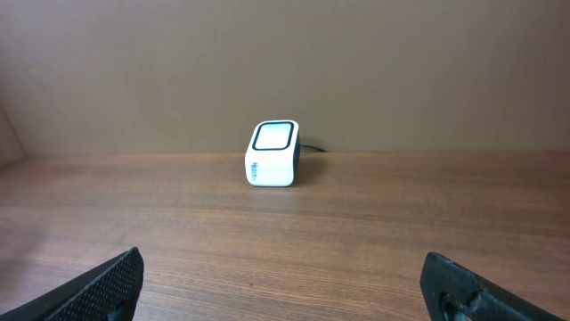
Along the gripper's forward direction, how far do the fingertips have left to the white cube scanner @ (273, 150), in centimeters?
Around 40.5 centimeters.
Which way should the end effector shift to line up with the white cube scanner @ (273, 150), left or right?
Left.
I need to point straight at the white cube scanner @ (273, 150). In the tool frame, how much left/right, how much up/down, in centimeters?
1.8 centimeters left, 12.8 centimeters down.
